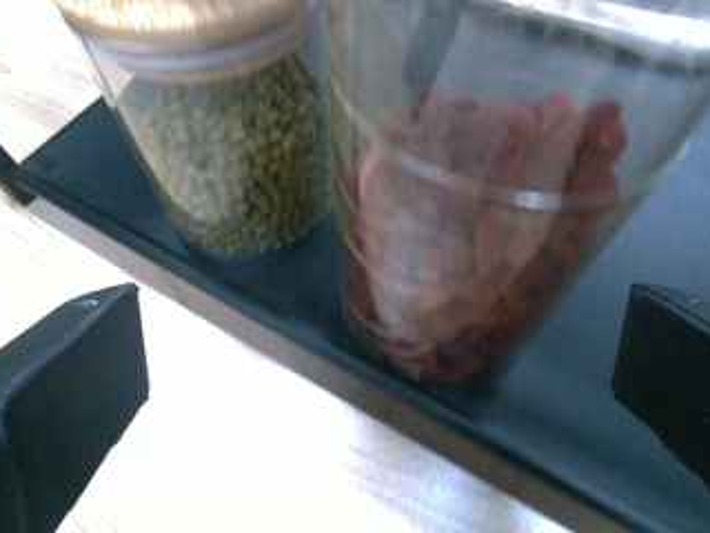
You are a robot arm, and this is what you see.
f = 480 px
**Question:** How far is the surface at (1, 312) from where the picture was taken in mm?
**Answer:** 171

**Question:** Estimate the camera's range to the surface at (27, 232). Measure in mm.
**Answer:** 189

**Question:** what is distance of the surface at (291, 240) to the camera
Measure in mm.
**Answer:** 167

